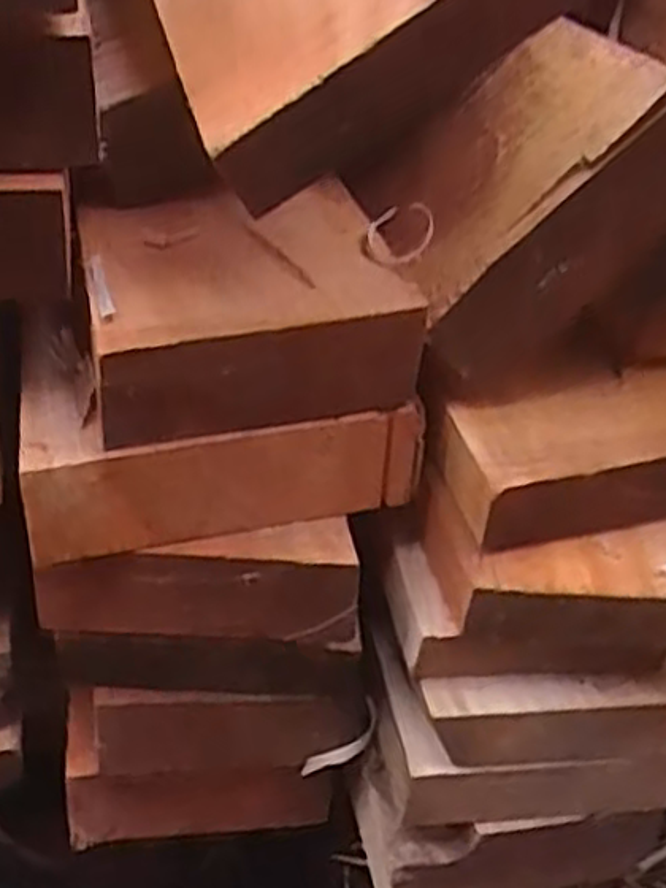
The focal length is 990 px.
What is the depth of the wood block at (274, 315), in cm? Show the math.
Edges: (88, 337), (425, 300)
Physical span ≈ 13.4 cm
Span in pixels = √((425 − 88)² + (337 − 300)²) = 339 px
Depth = focal length × physical span ÷ span in pixels = 990 × 13.4 ÷ 339 = 39.1 cm
